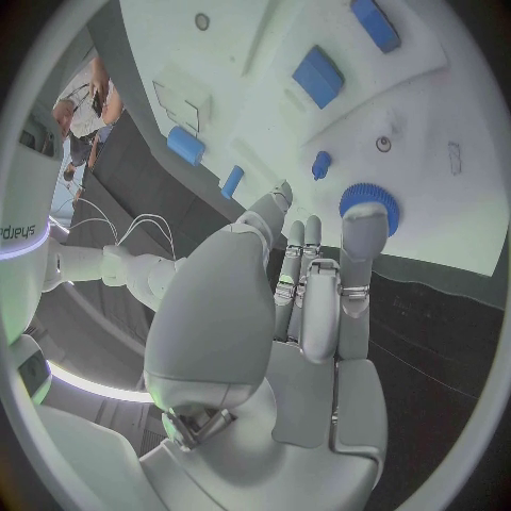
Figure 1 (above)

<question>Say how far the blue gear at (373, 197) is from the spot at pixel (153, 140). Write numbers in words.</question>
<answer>Twenty-two inches.</answer>
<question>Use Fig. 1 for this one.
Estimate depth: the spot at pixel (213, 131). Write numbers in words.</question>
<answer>Seven inches.</answer>
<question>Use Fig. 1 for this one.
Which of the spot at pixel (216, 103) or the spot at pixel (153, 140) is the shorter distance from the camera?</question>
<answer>The spot at pixel (216, 103).</answer>
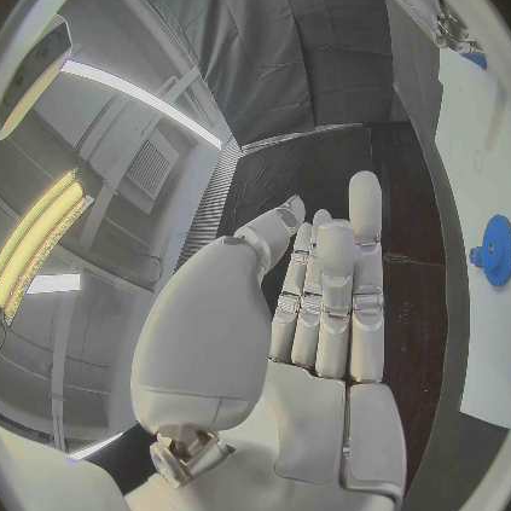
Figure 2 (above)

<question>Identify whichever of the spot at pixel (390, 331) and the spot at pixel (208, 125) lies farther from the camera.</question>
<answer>The spot at pixel (208, 125).</answer>
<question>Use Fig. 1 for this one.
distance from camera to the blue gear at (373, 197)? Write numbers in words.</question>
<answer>Four inches.</answer>
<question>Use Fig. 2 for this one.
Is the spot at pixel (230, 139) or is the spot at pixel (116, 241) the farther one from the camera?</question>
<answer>The spot at pixel (230, 139).</answer>
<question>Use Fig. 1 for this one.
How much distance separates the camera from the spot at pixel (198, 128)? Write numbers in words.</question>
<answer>Six inches.</answer>
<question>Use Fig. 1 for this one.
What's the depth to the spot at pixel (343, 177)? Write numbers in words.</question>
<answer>Four inches.</answer>
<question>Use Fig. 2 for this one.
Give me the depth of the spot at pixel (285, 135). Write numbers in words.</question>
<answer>Forty-four inches.</answer>
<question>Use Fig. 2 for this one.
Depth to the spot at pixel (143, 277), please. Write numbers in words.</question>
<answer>Fifty inches.</answer>
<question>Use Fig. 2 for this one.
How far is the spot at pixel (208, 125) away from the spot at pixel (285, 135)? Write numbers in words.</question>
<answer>Fifty-three inches.</answer>
